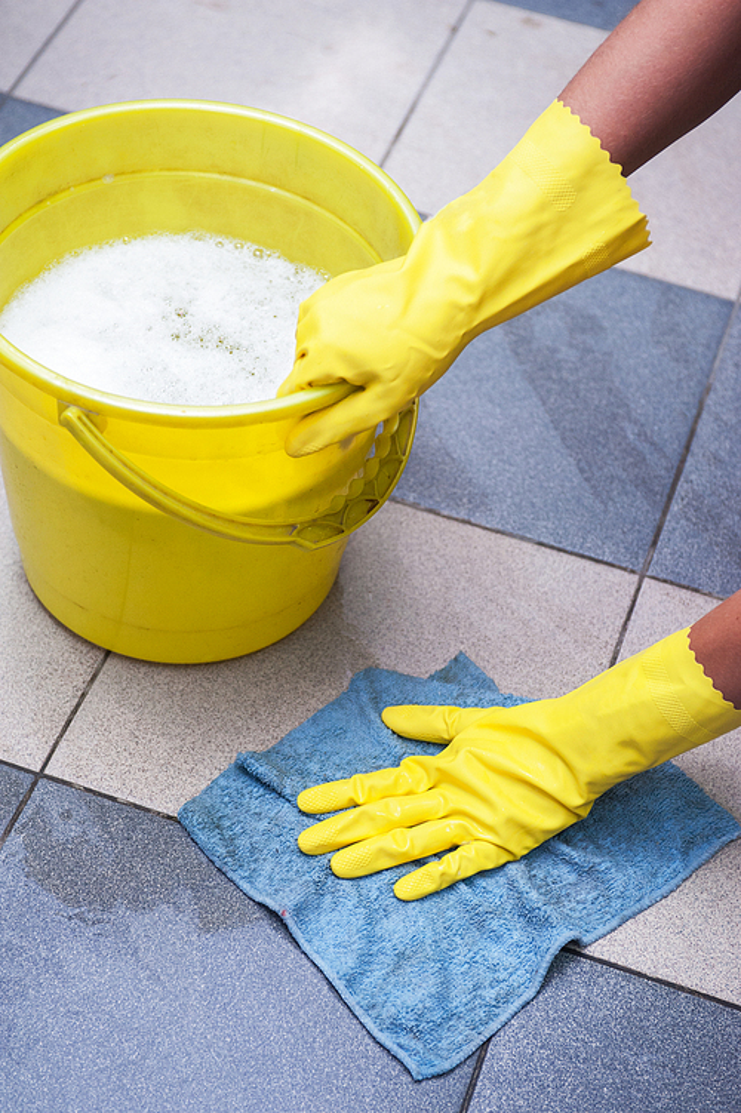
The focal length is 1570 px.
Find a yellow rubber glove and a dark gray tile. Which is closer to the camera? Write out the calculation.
Yellow rubber glove: at (463, 276), depth ≈ 88.0 cm
Dark gray tile: at (571, 417), depth ≈ 121.9 cm
Compare the depths: 88.0 < 121.9
Closer: yellow rubber glove
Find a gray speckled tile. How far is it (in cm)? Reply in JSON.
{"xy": [356, 630], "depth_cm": 108.9}
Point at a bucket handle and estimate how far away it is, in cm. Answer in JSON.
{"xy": [261, 529], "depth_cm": 90.9}
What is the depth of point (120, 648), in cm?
103.9
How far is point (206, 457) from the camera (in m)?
0.874
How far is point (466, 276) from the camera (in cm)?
88.0
